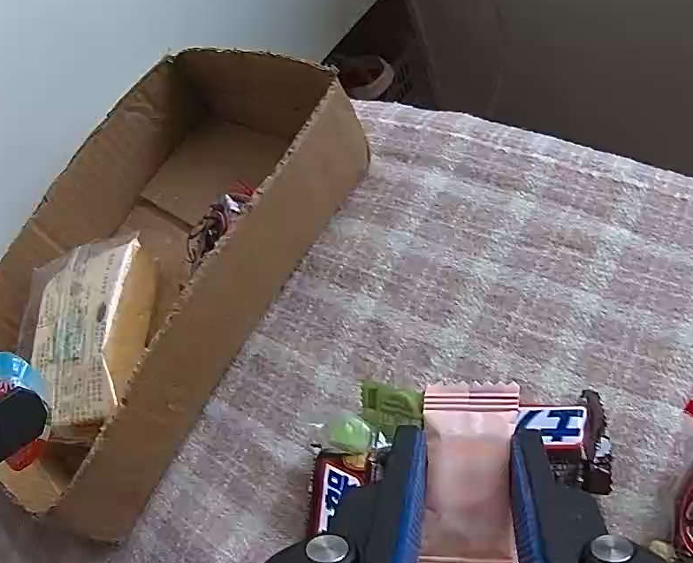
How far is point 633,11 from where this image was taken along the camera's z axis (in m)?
0.50

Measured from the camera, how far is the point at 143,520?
0.25 m

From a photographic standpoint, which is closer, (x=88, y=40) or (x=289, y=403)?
(x=289, y=403)

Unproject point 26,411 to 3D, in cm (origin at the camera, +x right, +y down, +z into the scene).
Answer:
(-11.5, 4.2, 16.4)

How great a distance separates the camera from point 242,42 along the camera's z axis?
49.6 cm

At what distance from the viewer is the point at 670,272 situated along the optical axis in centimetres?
21.4

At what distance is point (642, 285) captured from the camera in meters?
0.22

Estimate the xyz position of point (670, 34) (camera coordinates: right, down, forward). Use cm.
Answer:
(35.3, -29.2, 49.7)

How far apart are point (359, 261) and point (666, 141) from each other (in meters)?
0.58

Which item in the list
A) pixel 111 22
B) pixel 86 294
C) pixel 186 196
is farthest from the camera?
pixel 111 22

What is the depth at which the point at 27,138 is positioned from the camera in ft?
1.16

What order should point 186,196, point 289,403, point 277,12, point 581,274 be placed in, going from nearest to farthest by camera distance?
point 581,274 < point 289,403 < point 186,196 < point 277,12

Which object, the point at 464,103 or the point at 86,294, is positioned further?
the point at 464,103

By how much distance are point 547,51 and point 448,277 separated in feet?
1.71

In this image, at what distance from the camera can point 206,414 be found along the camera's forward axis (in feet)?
0.88

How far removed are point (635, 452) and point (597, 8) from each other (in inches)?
21.60

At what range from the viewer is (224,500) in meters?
0.24

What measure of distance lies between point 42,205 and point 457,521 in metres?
0.32

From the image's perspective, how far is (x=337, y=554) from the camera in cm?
7.5

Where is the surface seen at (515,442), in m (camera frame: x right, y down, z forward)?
(0.035, 0.034, 0.107)

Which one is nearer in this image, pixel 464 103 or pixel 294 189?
pixel 294 189

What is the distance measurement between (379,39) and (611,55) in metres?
0.34

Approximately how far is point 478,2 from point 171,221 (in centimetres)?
51.2
